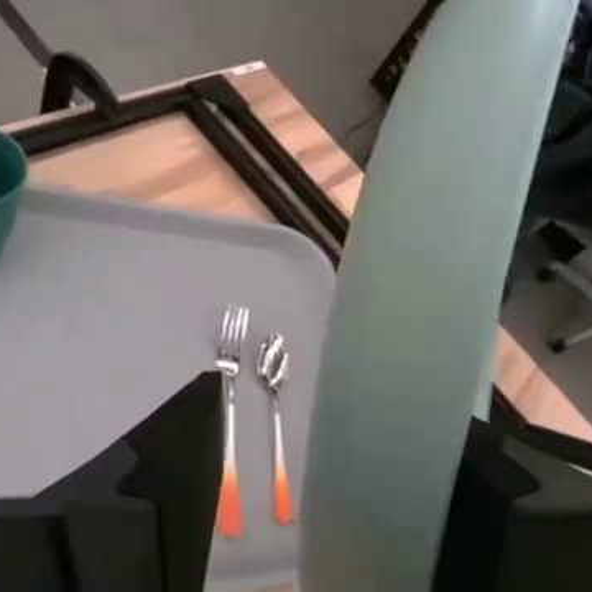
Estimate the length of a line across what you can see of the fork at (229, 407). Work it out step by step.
Physical size ≈ 21.5 cm
Edges: (226, 535), (233, 305)
Size in the image = √((233 - 226)² + (535 - 305)²) = 230 px
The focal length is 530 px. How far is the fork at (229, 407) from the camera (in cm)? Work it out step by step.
Distance from the camera = focal length × physical size / size in the image = 530 × 21.5 / 230 = 49.5 cm
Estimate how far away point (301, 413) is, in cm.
51.8
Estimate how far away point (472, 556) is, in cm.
6.6
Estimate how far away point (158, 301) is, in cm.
51.2
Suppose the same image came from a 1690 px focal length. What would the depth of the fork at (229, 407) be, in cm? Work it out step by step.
Distance from the camera = focal length × physical size / size in the image = 1690 × 21.5 / 230 = 158.0 cm
